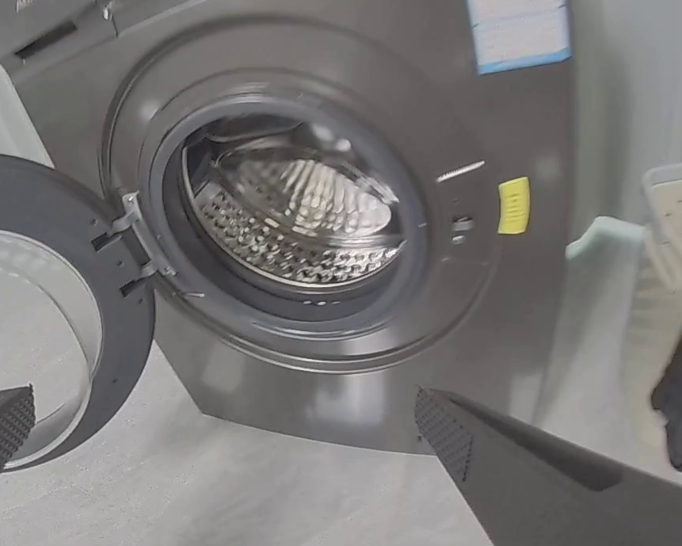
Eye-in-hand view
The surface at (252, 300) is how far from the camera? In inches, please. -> 22.0 inches
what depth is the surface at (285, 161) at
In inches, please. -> 28.1 inches
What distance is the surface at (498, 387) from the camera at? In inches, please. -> 20.8 inches
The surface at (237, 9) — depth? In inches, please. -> 11.0 inches
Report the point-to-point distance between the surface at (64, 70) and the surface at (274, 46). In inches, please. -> 9.9 inches
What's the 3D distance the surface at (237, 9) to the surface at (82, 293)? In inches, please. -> 14.8 inches
